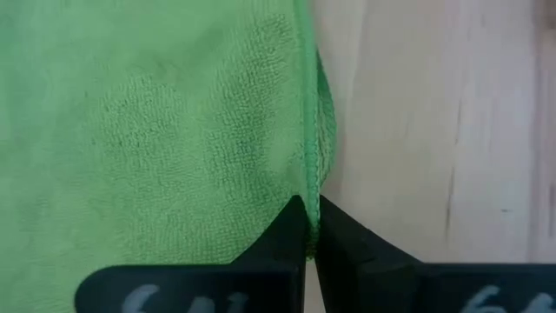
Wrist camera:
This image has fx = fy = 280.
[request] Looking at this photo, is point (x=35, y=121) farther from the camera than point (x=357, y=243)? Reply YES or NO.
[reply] YES
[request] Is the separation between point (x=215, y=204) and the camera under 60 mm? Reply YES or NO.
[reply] NO
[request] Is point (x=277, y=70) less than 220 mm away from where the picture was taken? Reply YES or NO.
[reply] YES
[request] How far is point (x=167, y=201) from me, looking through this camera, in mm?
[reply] 123
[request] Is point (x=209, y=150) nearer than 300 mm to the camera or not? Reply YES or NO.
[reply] YES
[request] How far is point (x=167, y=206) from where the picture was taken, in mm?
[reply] 122
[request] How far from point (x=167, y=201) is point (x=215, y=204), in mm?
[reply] 22
